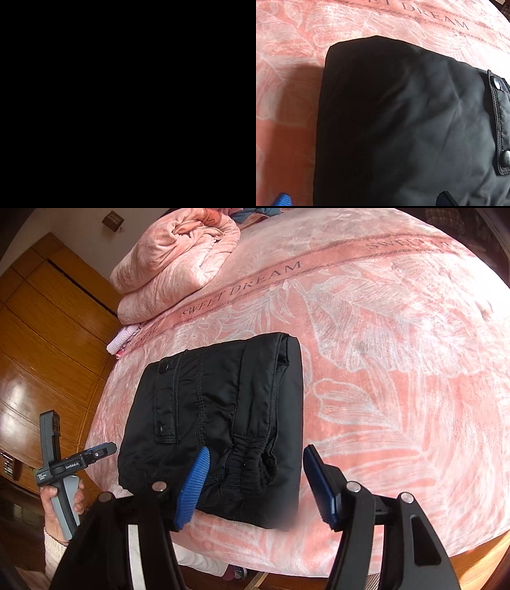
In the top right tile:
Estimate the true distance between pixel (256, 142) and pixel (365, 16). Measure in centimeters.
30.0 cm
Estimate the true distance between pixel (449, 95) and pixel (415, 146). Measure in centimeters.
6.7 cm
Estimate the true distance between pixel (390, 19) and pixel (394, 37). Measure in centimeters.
6.7 cm
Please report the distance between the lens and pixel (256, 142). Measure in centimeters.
17.6 cm
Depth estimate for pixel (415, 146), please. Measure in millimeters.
145 mm
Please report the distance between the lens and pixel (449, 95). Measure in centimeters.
17.9 cm
